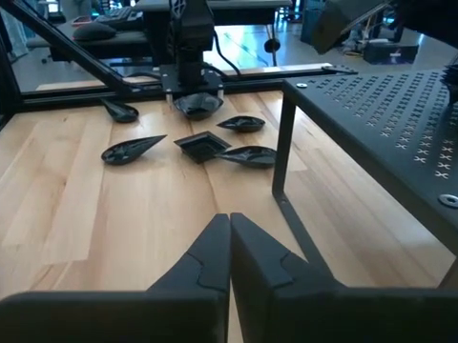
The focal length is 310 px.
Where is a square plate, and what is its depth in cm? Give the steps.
Position in the image: (204, 144)
Endpoints: (184, 153), (223, 140)
Apparent size = sqrt((223 - 184)**2 + (153 - 140)**2) = 41 px
True size ~ 6.2 cm
Depth = focal length * true size / apparent size = 310 * 6.2 / 41 = 46.9 cm
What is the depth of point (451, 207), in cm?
13.8
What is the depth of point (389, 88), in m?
0.271
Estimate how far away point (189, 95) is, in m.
0.606
